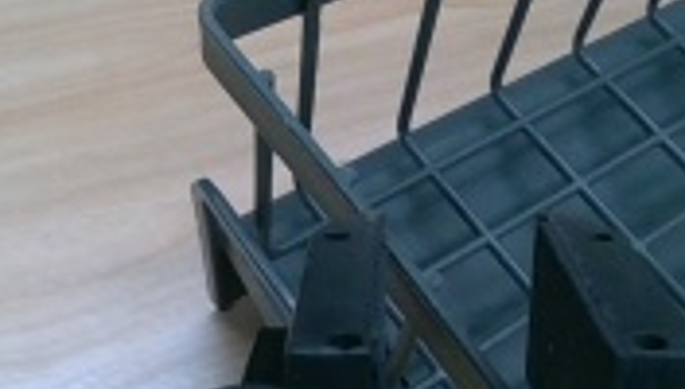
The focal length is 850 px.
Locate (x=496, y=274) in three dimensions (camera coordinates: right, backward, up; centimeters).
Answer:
(3.6, -19.7, -1.9)

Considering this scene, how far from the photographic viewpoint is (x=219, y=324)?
0.692ft

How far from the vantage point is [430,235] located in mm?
202

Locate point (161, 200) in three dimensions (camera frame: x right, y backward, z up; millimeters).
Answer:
(-48, -229, -2)

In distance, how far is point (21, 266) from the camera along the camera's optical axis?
0.704 feet

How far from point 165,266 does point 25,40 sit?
0.09 meters

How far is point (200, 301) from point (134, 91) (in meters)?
0.07

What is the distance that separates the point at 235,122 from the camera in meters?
0.25

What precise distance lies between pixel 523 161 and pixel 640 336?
144 mm

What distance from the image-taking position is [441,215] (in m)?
0.20

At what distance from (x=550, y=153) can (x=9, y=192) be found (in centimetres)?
14.1

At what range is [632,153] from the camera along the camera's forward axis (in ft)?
0.71

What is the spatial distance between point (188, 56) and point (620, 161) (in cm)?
12.9

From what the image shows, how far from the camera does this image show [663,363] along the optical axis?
7.3 centimetres

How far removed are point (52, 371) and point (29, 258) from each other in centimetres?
3.2

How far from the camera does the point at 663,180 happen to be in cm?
22.3

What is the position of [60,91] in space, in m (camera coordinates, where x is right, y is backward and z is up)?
(-0.080, -0.246, 0.029)

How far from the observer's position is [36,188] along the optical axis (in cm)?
22.7
